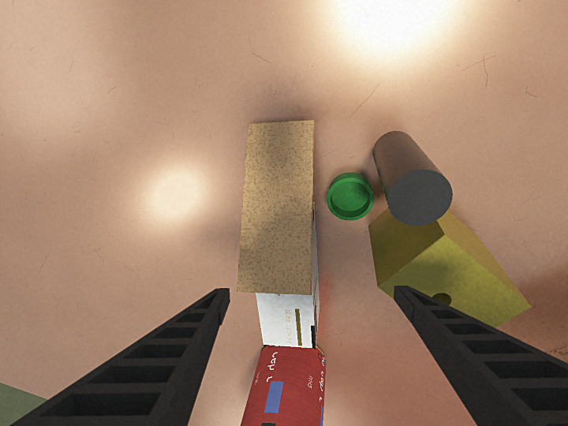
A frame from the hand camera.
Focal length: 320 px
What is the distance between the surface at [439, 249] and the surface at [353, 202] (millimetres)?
82
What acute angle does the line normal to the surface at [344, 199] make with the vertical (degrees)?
0
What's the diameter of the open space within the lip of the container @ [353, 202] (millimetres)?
28
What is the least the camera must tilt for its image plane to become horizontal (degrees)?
28
